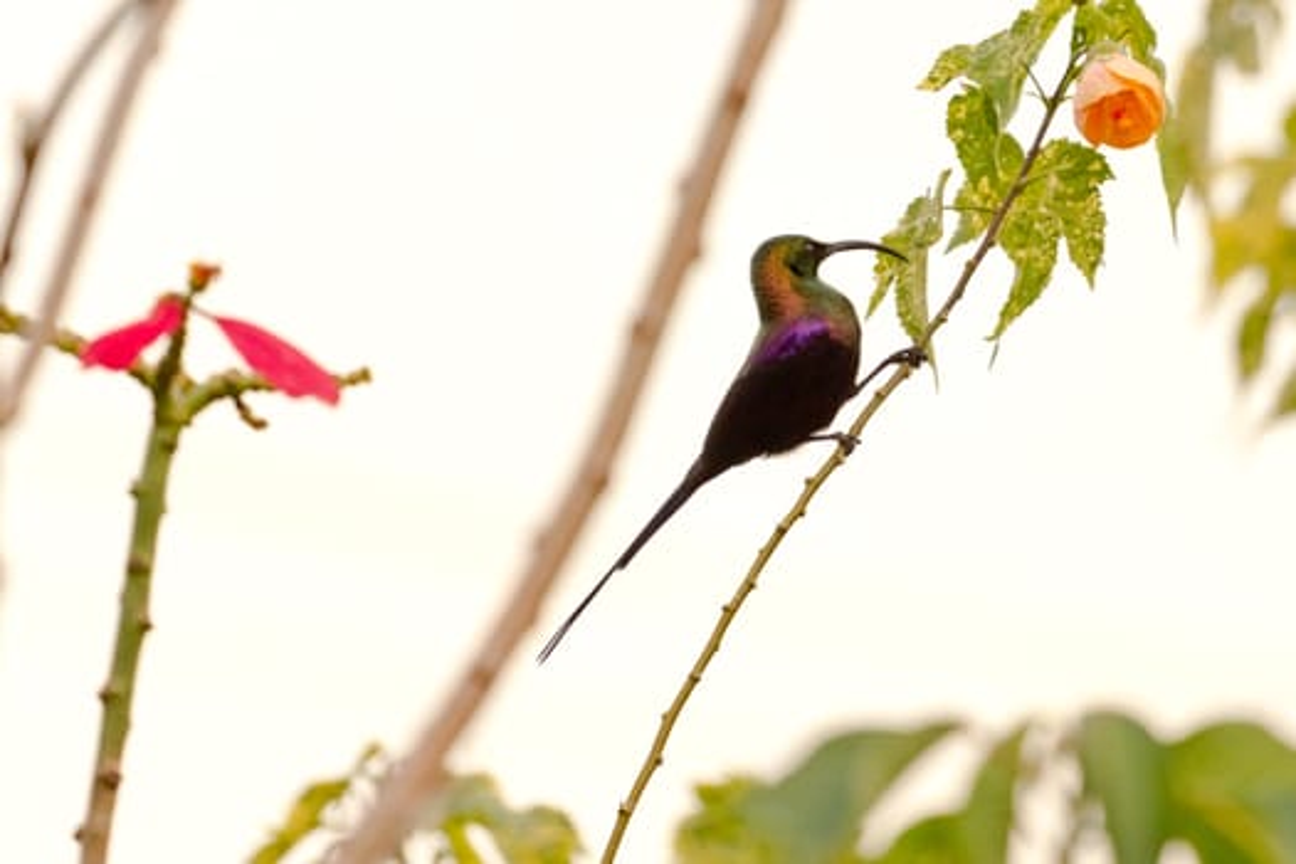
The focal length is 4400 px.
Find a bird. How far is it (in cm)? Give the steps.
Location: (773, 378)
Opposite edges: (541, 660), (867, 240)
Span in the image = sqrt((867 - 541)^2 + (660 - 240)^2) = 532 px
Real span: about 16.7 cm
Depth = focal length * real span / span in the image = 4400 * 16.7 / 532 = 138.1 cm
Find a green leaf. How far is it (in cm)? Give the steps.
Location: (1055, 223)
Opposite edges: (998, 336), (1084, 146)
Span in the image = sqrt((1084 - 998)^2 + (336 - 146)^2) = 209 px
Real span: about 6.2 cm
Depth = focal length * real span / span in the image = 4400 * 6.2 / 209 = 130.5 cm
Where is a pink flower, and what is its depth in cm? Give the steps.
Location: (238, 334)
Opposite edges: (92, 339), (332, 376)
Span in the image = sqrt((332 - 92)^2 + (376 - 339)^2) = 243 px
Real span: about 6.3 cm
Depth = focal length * real span / span in the image = 4400 * 6.3 / 243 = 114.1 cm
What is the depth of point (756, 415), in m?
1.359
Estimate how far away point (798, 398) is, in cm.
136.8
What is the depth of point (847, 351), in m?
1.389
